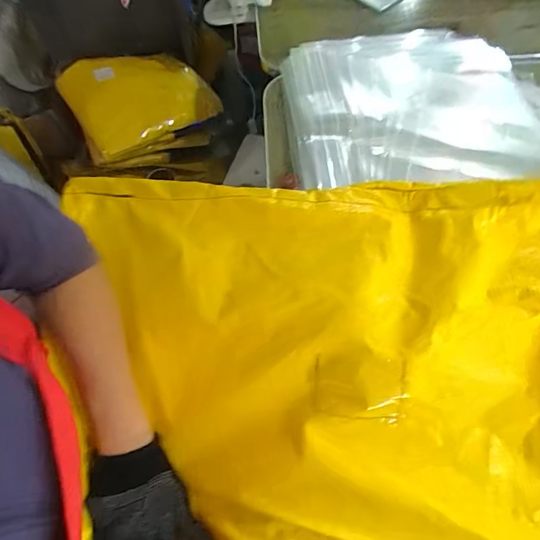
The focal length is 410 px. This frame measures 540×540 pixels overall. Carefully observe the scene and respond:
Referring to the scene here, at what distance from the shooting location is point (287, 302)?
43.8 centimetres

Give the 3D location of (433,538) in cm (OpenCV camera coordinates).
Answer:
(14.3, 23.5, 35.8)

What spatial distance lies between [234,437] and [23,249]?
0.272m

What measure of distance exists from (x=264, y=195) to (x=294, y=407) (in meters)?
0.244

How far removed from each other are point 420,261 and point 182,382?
0.295 m

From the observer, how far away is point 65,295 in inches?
16.55

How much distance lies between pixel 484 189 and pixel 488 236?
60 millimetres

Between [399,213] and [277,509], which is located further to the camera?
[399,213]

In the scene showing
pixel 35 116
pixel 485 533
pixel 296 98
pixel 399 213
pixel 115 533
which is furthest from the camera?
pixel 35 116

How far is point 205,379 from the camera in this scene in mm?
454

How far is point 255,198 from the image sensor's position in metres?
0.489

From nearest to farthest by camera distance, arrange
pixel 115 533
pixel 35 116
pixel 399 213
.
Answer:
pixel 115 533, pixel 399 213, pixel 35 116

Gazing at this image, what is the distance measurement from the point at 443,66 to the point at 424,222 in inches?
14.44

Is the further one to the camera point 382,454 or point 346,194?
point 346,194

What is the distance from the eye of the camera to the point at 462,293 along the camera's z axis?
412 millimetres

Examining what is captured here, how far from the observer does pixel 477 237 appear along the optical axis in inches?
17.60

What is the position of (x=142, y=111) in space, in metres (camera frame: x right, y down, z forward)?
(-0.263, -0.326, 0.841)

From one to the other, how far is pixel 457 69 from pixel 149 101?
22.51 inches

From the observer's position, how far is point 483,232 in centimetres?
44.9

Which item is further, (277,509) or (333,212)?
(333,212)

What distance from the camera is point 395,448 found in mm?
387

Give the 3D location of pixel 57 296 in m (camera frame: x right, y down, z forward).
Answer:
(-0.217, 0.027, 0.419)

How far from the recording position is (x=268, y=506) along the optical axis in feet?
1.284
